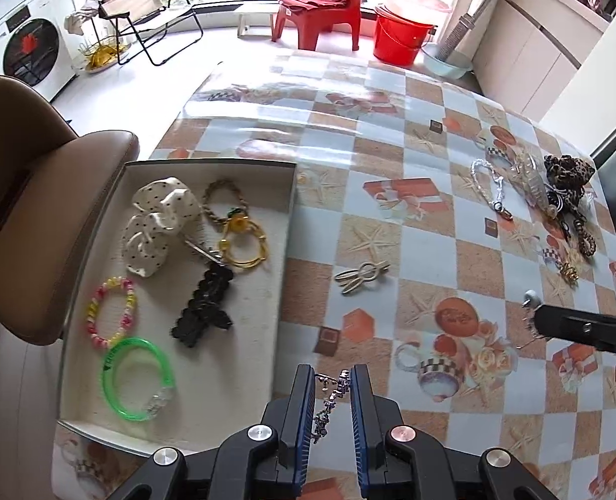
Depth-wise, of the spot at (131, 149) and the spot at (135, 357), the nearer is the spot at (135, 357).
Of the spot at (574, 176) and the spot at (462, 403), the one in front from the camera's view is the spot at (462, 403).
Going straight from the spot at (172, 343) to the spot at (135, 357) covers 0.04 m.
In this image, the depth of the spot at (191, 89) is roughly 1.33 m.
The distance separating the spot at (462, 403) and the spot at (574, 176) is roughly 0.40 m.
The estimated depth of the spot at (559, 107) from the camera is 0.60 m.
